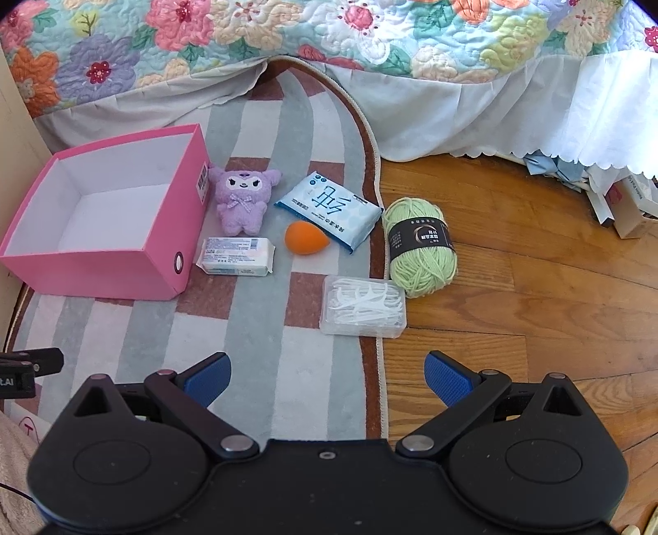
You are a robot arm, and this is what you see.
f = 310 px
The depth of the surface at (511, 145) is 45.1 centimeters.
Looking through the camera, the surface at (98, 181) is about 38.4 centimeters away.
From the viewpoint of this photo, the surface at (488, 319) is 36.0 centimeters away.
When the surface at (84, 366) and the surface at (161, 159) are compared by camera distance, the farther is the surface at (161, 159).
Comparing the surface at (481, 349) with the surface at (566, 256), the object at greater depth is the surface at (566, 256).
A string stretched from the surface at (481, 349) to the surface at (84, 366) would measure 49.9 centimeters.
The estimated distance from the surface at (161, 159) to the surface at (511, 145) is 59.6 centimeters.
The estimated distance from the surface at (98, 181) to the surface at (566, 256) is 82.0 centimeters.
